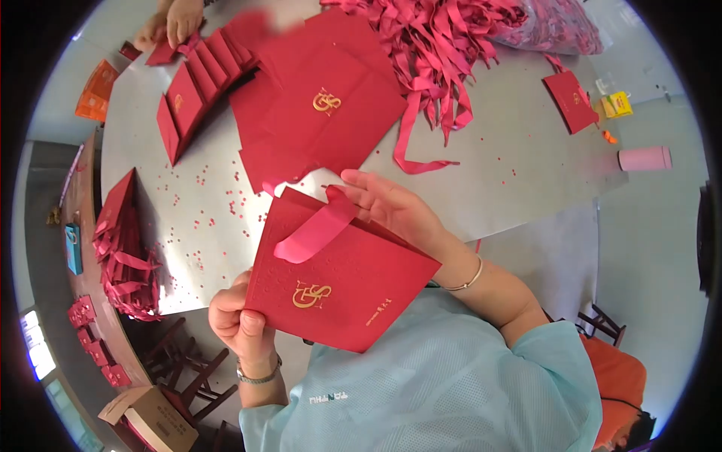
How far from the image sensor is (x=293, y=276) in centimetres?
16.7

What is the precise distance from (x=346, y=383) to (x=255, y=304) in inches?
4.83

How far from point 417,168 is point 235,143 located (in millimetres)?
276

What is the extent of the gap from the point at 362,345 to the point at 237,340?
13.0 cm

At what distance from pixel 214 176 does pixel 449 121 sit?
0.370 meters

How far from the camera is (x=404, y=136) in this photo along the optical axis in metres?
0.294

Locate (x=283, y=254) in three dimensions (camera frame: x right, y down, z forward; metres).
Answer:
(-0.053, 0.011, 0.145)

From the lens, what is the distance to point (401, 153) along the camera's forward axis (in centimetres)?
30.0

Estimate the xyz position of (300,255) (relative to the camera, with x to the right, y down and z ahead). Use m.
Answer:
(-0.042, 0.012, 0.147)

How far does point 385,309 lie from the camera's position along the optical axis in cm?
20.7

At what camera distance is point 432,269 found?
186 millimetres

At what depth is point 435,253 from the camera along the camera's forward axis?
0.243 m

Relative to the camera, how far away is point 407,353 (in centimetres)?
21.1

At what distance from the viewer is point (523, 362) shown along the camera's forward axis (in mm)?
159

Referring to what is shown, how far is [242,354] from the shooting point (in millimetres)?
177

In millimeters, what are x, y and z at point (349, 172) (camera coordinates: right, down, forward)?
(-19, -81, 280)
